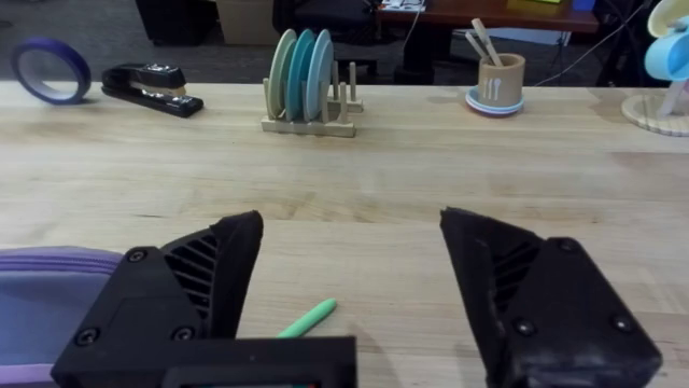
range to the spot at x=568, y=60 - 271.5cm
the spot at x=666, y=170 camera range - 45.4cm
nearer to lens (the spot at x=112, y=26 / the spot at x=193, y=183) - The spot at x=193, y=183
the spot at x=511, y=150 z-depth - 49.1cm
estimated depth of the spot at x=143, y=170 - 47.6cm
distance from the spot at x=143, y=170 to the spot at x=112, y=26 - 400.8cm
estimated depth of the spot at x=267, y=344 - 10.0cm
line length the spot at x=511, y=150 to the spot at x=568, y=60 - 271.3cm
